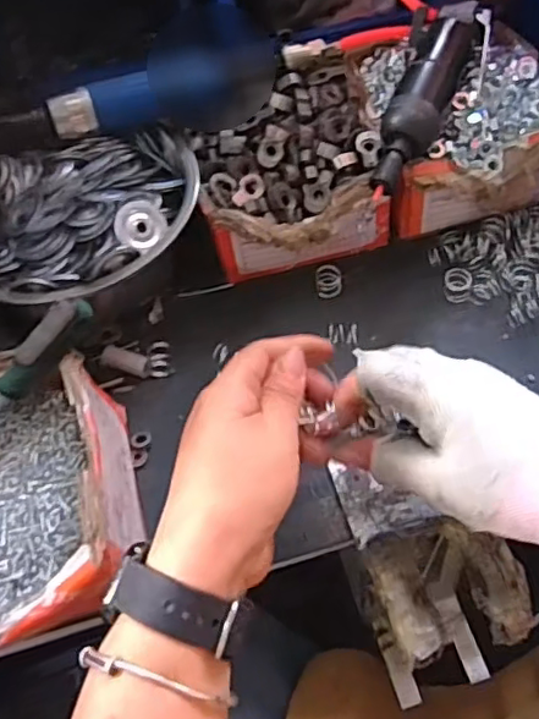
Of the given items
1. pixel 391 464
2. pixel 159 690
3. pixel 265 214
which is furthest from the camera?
pixel 265 214

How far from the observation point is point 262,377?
0.357 m

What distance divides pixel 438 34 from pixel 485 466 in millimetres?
339

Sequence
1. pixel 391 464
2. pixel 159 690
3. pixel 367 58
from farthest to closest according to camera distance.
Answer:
pixel 367 58 > pixel 391 464 > pixel 159 690

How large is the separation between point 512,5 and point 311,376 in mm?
406

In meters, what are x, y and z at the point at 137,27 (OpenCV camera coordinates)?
(-0.132, -0.334, 0.682)

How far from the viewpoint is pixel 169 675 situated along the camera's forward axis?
29.4cm

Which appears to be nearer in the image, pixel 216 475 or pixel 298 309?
pixel 216 475

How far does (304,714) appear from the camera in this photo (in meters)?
0.481

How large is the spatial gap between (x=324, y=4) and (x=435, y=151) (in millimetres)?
205

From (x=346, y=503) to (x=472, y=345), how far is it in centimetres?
14.5

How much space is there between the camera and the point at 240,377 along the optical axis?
1.150 ft

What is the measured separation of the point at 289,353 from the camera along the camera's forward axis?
36.4 cm

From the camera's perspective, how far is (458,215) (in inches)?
20.26

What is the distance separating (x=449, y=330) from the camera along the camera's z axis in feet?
1.612

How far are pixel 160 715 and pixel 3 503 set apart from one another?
175 mm

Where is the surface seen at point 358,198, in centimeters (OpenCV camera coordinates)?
(6.2, -11.2, 47.4)

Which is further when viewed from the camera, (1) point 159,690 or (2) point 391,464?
(2) point 391,464

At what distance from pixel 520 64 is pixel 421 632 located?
412 mm

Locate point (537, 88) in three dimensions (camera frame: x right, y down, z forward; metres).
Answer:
(0.198, -0.200, 0.493)

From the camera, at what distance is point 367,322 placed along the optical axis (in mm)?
508

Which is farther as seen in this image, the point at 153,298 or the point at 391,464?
the point at 153,298

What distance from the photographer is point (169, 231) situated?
0.471 meters
